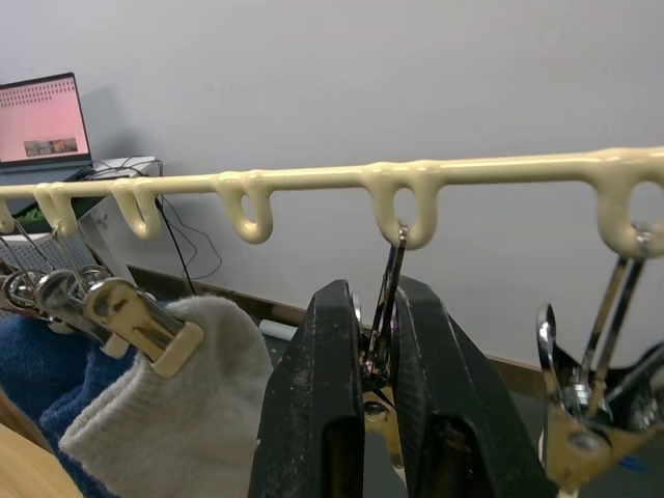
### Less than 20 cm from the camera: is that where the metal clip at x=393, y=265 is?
Yes

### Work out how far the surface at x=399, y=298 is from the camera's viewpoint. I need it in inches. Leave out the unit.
3

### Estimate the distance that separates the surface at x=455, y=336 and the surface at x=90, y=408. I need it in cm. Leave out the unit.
11

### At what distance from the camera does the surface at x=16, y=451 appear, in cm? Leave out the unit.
34

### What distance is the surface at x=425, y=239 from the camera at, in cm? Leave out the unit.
9

